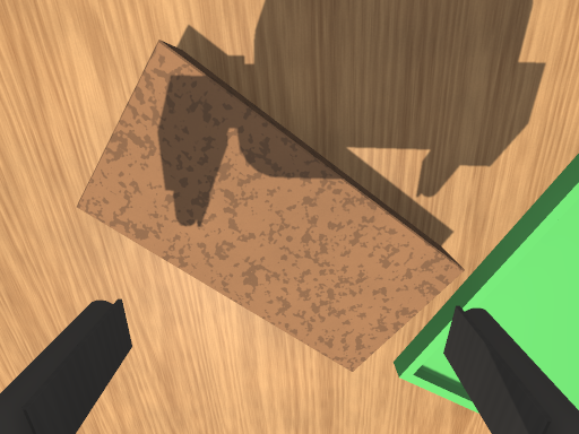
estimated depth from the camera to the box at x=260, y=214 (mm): 140
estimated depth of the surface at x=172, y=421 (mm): 232
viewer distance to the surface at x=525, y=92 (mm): 143
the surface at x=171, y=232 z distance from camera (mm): 145
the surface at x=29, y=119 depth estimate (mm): 154
